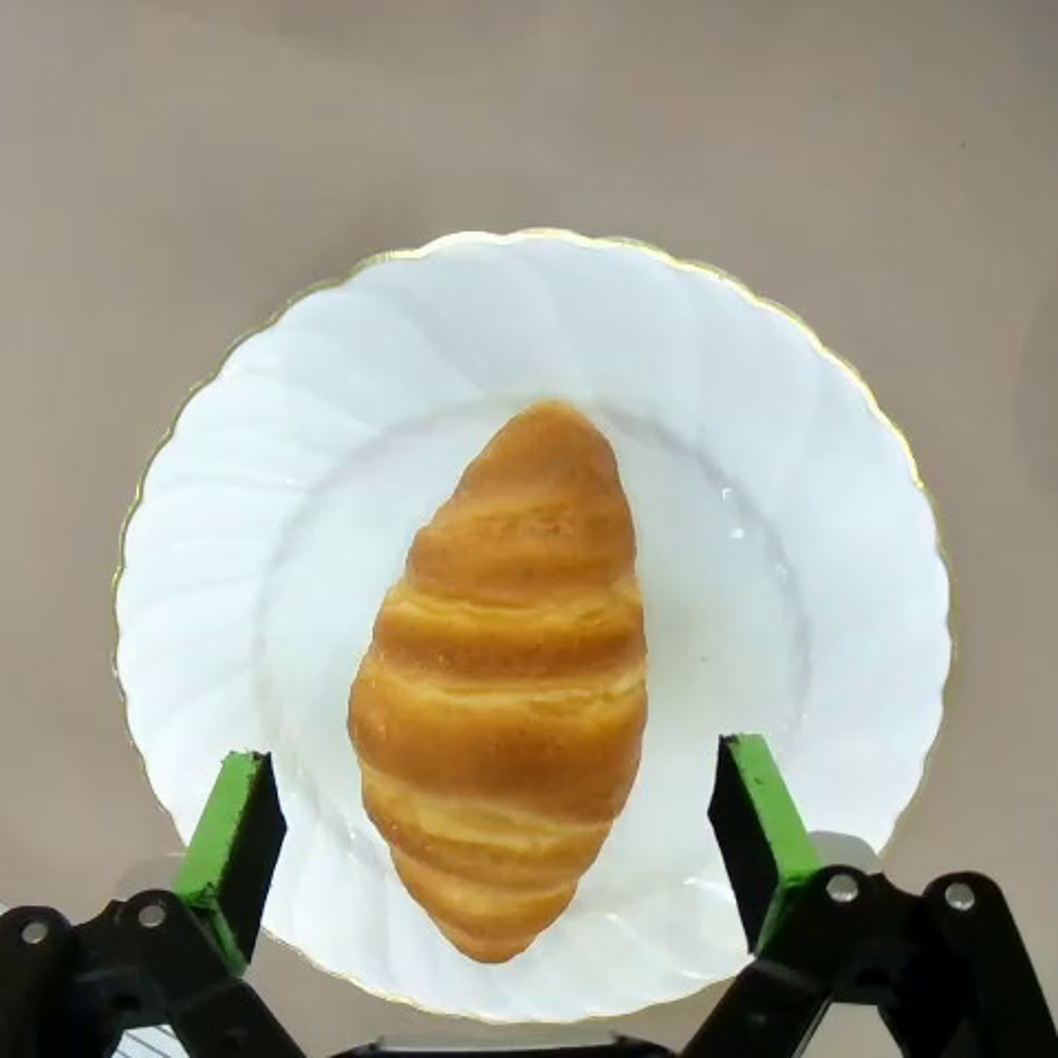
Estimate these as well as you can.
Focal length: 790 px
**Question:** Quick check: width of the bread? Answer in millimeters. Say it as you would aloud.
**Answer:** Sixty-five millimetres.

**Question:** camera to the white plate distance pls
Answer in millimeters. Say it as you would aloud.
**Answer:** One hundred seventy-five millimetres.

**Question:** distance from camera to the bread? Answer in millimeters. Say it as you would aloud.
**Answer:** One hundred sixty-three millimetres.

